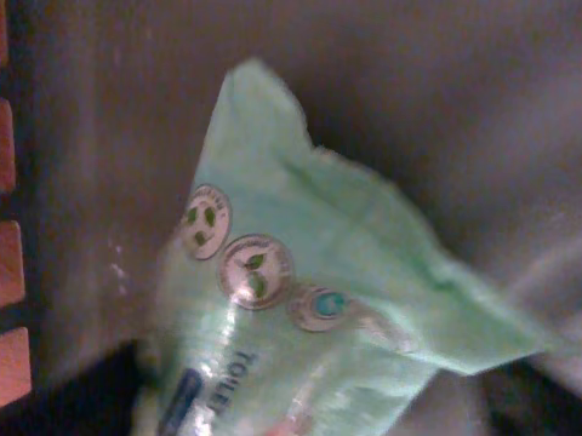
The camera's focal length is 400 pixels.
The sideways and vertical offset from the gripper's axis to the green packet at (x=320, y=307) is 0.3 cm to the right and 2.2 cm up.
